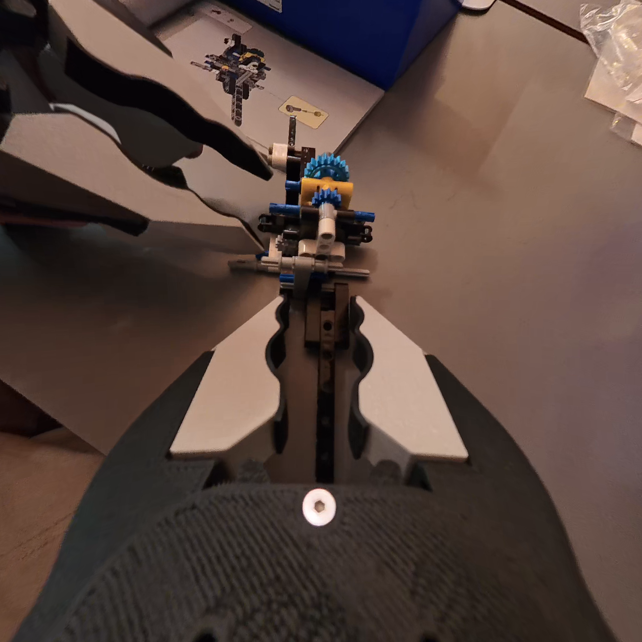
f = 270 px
the point at (422, 172) depth from viewpoint (inches): 8
the point at (277, 403) z distance from camera (inches): 3
measured distance the point at (68, 143) to the point at (208, 231) (inches): 2
the point at (277, 403) → the point at (369, 121) length (inches): 10
more remote of the point at (68, 143) and the point at (490, 316): point at (490, 316)
more remote of the point at (208, 231) and the point at (369, 121): point at (369, 121)
the point at (33, 437) depth (from camera) (inches): 5
